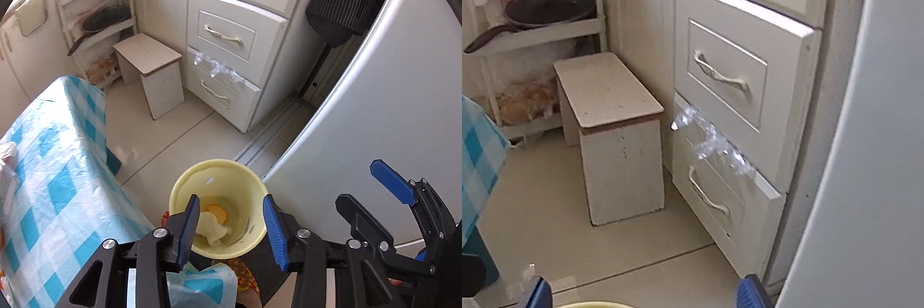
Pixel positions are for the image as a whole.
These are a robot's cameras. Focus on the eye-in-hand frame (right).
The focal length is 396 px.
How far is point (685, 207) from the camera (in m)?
0.935
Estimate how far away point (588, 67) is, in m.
0.960
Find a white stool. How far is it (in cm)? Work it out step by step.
Pixel: (613, 149)
Endpoints: (578, 144), (660, 126)
Span in pixels = √((660 − 578)² + (144 − 126)²) = 84 px
Real span ≈ 17.2 cm
Depth = focal length × real span / span in pixels = 396 × 17.2 / 84 = 81.1 cm
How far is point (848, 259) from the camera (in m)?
0.219
